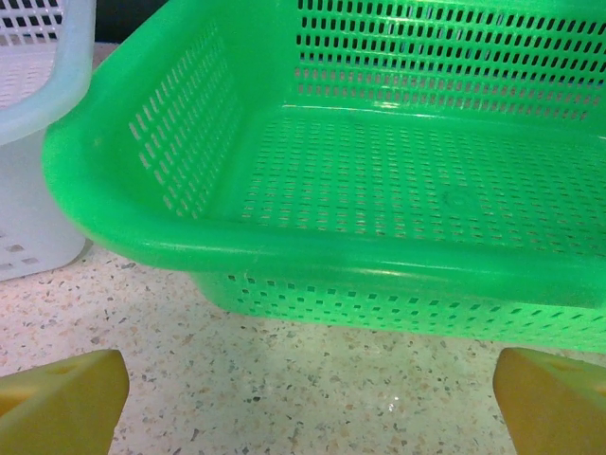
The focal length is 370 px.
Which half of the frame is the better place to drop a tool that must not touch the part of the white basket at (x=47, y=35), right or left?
Right.
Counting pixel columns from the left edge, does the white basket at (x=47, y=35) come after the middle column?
No.
